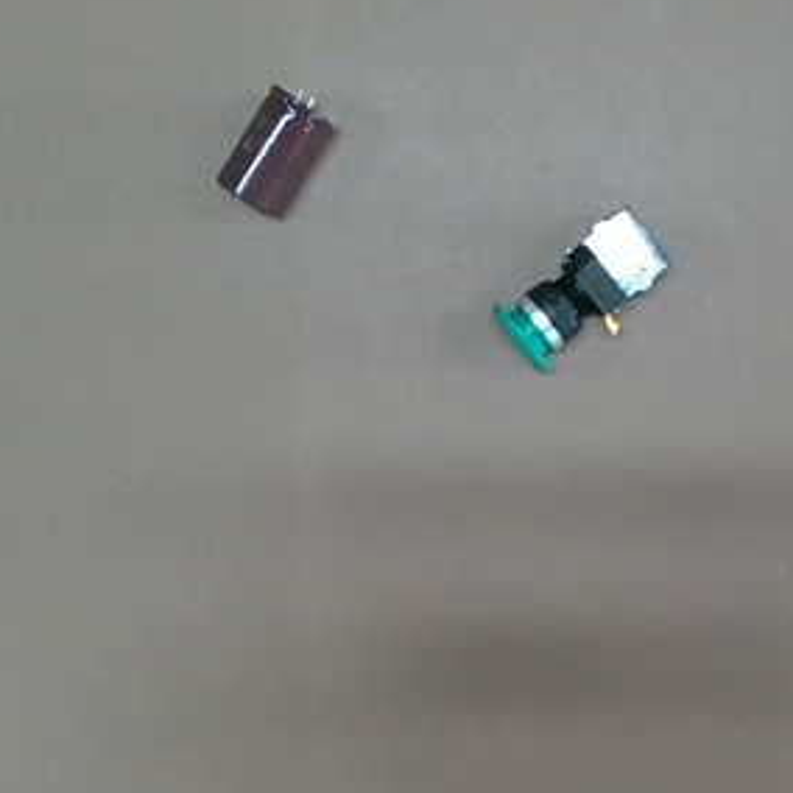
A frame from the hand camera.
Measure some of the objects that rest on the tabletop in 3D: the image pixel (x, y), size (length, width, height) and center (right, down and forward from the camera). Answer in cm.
1. dark brown capacitor: [286, 138], [5.2, 3.3, 2.1], [-5.2, -11.0, 51.4] cm

